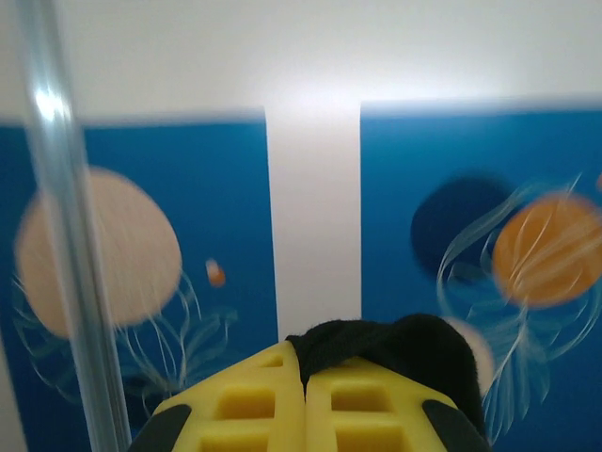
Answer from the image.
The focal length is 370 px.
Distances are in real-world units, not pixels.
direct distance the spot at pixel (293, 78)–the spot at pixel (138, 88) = 8 inches
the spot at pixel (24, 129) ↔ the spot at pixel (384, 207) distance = 18 inches
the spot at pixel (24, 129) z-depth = 17 inches
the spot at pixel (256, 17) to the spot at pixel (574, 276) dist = 22 inches
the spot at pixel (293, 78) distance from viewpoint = 19 inches
